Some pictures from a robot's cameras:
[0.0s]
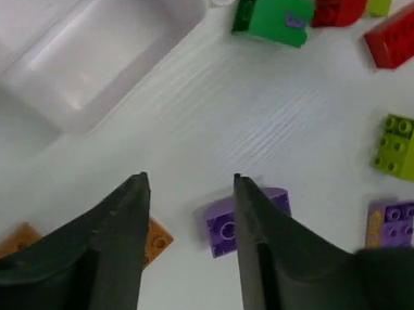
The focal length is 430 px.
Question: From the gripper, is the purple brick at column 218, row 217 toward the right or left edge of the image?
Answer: right

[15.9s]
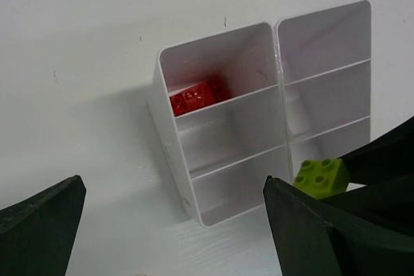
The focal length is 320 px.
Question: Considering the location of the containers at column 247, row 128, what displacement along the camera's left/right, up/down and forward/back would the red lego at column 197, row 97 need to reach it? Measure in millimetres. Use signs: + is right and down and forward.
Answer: [55, 33, -1]

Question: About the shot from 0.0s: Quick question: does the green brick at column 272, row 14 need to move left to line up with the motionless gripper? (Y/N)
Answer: Y

